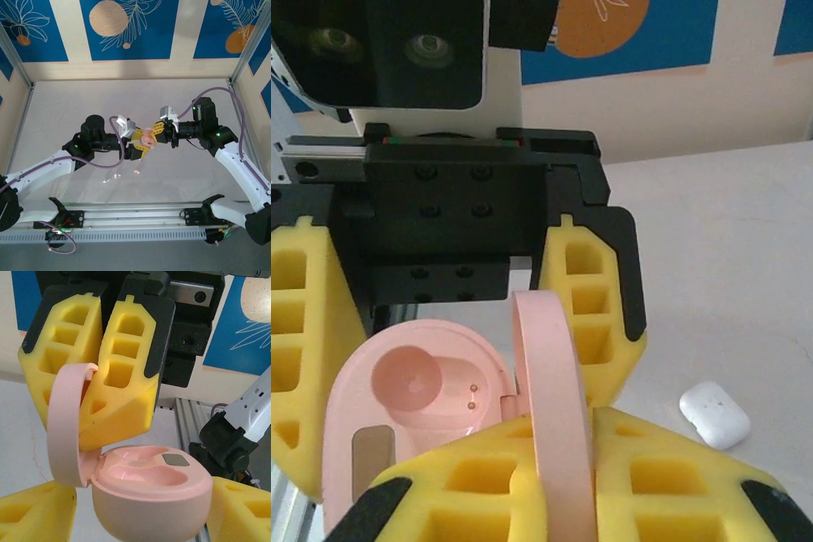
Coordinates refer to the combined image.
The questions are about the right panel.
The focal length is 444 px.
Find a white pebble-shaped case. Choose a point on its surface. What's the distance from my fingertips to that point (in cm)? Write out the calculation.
Where the fingertips would meet: pixel (574, 430), depth ≈ 9.4 cm
White pebble-shaped case: pixel (715, 415), depth ≈ 38.3 cm
Ahead = object depth - fingertip depth = 38.3 - 9.4 = 28.9 cm
Right of the fingertips ≈ 12.8 cm
Down from the fingertips ≈ 9.3 cm
Straight-line distance = √(ahead² + right² + down²) = √(28.9² + 12.8² + 9.3²) = 32.9 cm
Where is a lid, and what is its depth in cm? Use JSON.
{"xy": [551, 395], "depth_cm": 6.8}
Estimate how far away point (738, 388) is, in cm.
42.5
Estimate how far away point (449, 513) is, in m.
0.058
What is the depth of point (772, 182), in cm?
67.8
